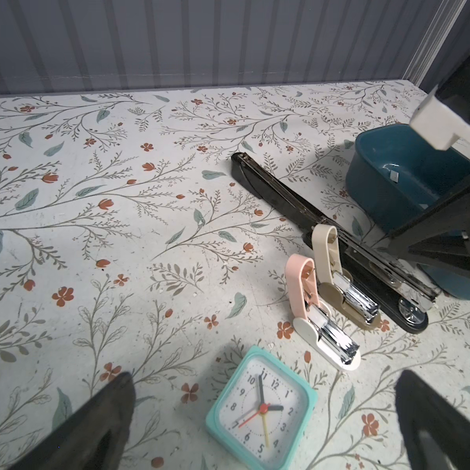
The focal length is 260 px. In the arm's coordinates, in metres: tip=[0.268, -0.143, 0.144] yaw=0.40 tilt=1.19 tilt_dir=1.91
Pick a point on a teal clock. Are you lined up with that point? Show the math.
Teal clock: pixel (260, 413)
Where the gripper would land if it went straight down: (236, 431)
Offset right in the picture ~ 0.016 m
Offset up in the picture ~ 0.010 m
Picture right, in the arm's axes = (cos(yaw), sin(yaw)) = (cos(0.40), sin(0.40)) = (0.921, 0.389)
Picture up, in the arm's axes = (-sin(yaw), cos(yaw)) = (-0.389, 0.921)
Move = offset right * picture right + offset up * picture up = 0.016 * (0.921, 0.389) + 0.010 * (-0.389, 0.921) = (0.011, 0.015) m
Target = tip + move = (0.268, -0.143) + (0.011, 0.015) = (0.279, -0.128) m
Length of the move = sqrt(0.011**2 + 0.015**2) = 0.019 m
Lined up (within 0.02 m)? 0.019 < 0.02, so yes
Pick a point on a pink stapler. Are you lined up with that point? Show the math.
Pink stapler: pixel (315, 325)
Where the gripper would land if it went straight down: (236, 431)
Offset right in the picture ~ 0.066 m
Offset up in the picture ~ 0.074 m
Picture right, in the arm's axes = (cos(yaw), sin(yaw)) = (cos(0.40), sin(0.40)) = (0.921, 0.389)
Picture up, in the arm's axes = (-sin(yaw), cos(yaw)) = (-0.389, 0.921)
Move = offset right * picture right + offset up * picture up = 0.066 * (0.921, 0.389) + 0.074 * (-0.389, 0.921) = (0.032, 0.094) m
Target = tip + move = (0.268, -0.143) + (0.032, 0.094) = (0.300, -0.049) m
Length of the move = sqrt(0.032**2 + 0.094**2) = 0.099 m
Lined up (within 0.02 m)? 0.099 >= 0.02, so no
